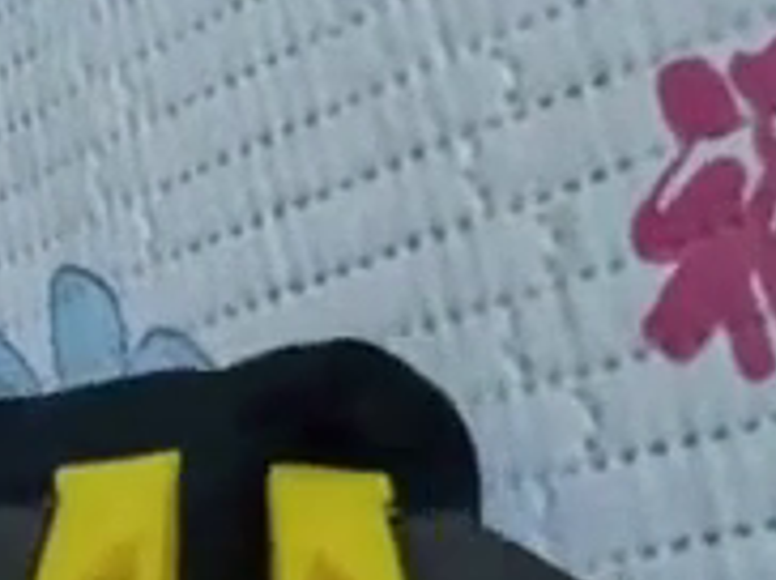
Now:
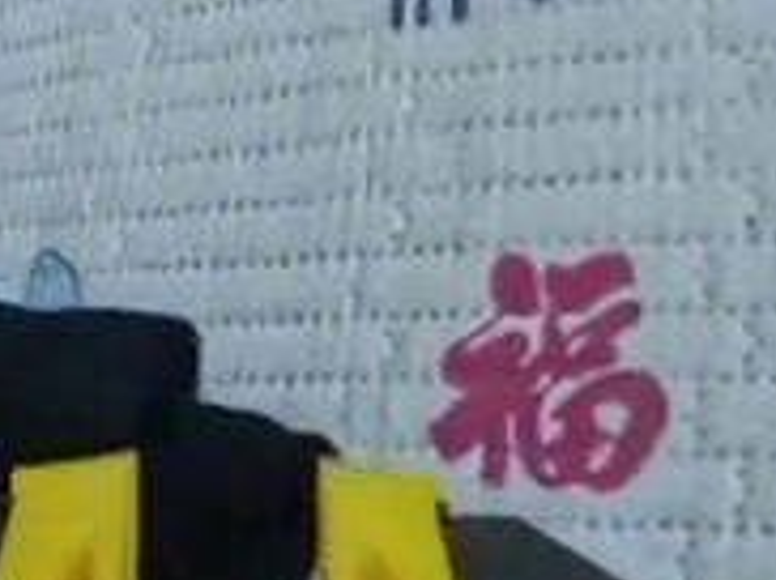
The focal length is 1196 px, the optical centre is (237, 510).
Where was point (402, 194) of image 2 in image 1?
[497, 38]
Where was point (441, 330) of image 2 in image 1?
[615, 193]
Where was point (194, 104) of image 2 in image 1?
[188, 27]
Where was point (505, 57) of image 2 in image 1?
out of view
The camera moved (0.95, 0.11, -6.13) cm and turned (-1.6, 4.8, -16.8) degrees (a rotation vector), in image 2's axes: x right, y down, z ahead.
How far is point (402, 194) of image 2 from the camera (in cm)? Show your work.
In image 1: (497, 38)
Lens distortion: too large to triangulate
Depth by eye ≈ 21.3 cm
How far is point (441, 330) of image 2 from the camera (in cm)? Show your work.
In image 1: (615, 193)
Lens distortion: too large to triangulate
Depth by eye ≈ 20.6 cm
